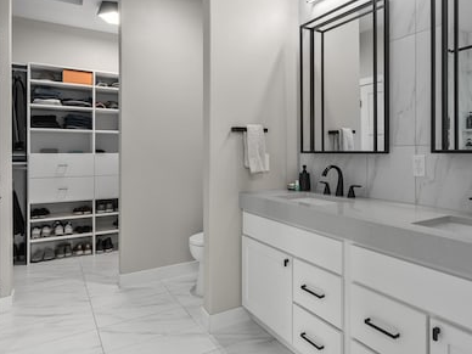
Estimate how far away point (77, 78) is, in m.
4.223
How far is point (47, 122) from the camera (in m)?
4.012
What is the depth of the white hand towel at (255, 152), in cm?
250.6
